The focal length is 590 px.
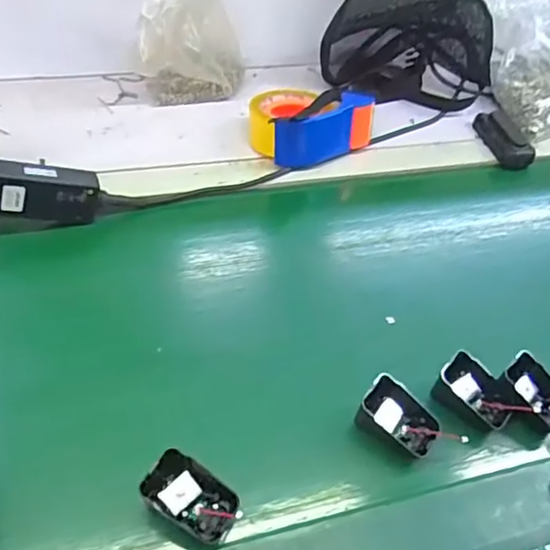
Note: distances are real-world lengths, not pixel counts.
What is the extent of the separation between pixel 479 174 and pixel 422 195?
0.272 feet

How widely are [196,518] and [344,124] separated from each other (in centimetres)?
50.8

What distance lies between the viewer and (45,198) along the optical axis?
60.6 centimetres

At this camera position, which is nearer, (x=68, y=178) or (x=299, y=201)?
(x=68, y=178)

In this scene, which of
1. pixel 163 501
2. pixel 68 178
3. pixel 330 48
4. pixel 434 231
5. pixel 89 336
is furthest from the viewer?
pixel 330 48

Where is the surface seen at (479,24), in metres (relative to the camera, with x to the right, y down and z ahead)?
(0.294, -0.359, 0.859)

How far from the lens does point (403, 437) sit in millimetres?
481

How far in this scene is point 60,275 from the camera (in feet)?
2.439

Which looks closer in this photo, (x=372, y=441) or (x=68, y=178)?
(x=372, y=441)

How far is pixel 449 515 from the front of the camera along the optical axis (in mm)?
459

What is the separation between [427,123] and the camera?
0.867m

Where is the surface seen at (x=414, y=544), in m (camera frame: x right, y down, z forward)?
(0.110, 0.210, 0.448)

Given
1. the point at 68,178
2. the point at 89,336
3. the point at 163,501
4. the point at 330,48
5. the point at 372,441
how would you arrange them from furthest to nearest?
the point at 330,48 > the point at 89,336 > the point at 68,178 > the point at 372,441 > the point at 163,501

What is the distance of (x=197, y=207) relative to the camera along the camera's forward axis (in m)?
0.777

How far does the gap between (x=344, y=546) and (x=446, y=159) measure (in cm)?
57.5

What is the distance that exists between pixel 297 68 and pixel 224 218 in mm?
309

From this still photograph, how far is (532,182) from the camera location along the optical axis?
0.828m

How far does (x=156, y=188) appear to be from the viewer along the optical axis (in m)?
0.676

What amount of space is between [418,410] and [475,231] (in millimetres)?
295

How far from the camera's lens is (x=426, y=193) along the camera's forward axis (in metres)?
0.848

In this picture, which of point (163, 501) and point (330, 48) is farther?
point (330, 48)

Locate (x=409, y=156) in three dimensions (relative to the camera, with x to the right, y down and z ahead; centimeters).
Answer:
(19.2, -16.8, 84.3)

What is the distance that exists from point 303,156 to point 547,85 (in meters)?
0.382
